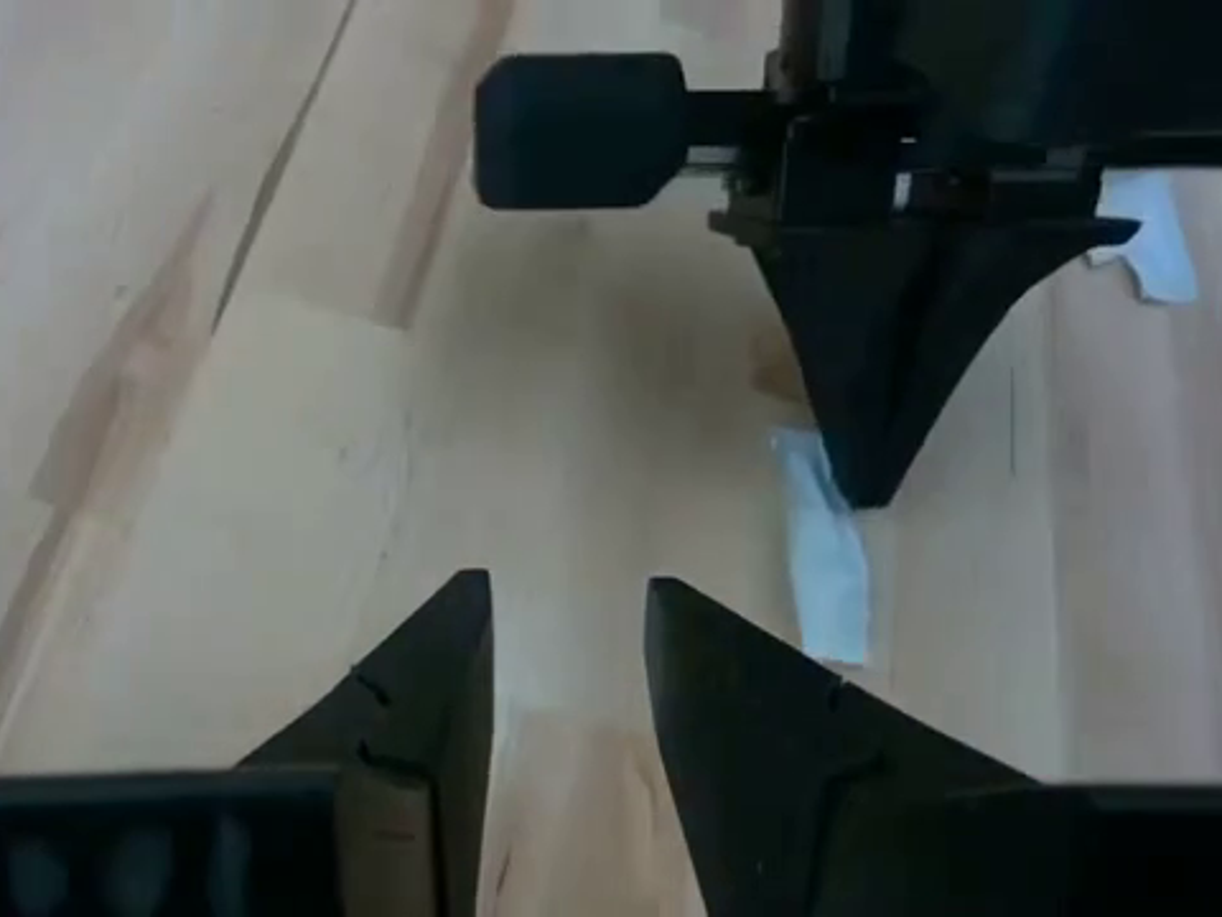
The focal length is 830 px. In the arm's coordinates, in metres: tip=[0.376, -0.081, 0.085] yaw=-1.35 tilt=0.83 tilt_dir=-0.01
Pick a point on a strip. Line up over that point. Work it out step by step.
Strip: at (826, 556)
Going straight down, the gripper lands at: (472, 703)
Error right in the picture ≈ 0.086 m
Error up in the picture ≈ 0.037 m
Picture right, in the arm's axes = (cos(yaw), sin(yaw)) = (cos(-1.35), sin(-1.35)) = (0.219, -0.976)
Picture up, in the arm's axes = (-sin(yaw), cos(yaw)) = (0.976, 0.219)
Move = error right × picture right + error up × picture up = 0.086 × (0.219, -0.976) + 0.037 × (0.976, 0.219) = (0.055, -0.076) m
New position = tip + move = (0.376, -0.081) + (0.055, -0.076) = (0.431, -0.157) m
Length of the move = √(0.055² + (-0.076)²) = 0.094 m
Lined up to begin with (within 0.02 m)? 0.094 ≥ 0.02, so no
